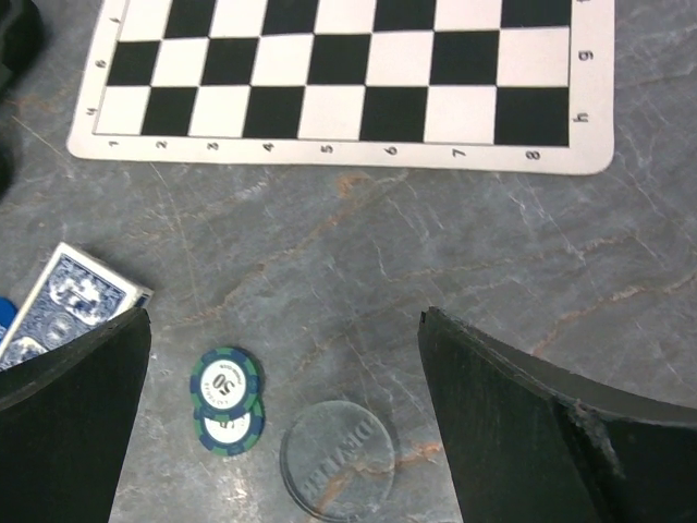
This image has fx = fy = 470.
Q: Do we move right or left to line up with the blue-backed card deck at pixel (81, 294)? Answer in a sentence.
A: With the gripper as reference, the blue-backed card deck at pixel (81, 294) sits to the left.
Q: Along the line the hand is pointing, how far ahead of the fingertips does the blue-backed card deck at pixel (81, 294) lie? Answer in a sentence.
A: Measured along the approach axis, the fingertips are short of the blue-backed card deck at pixel (81, 294) by 0.079 metres.
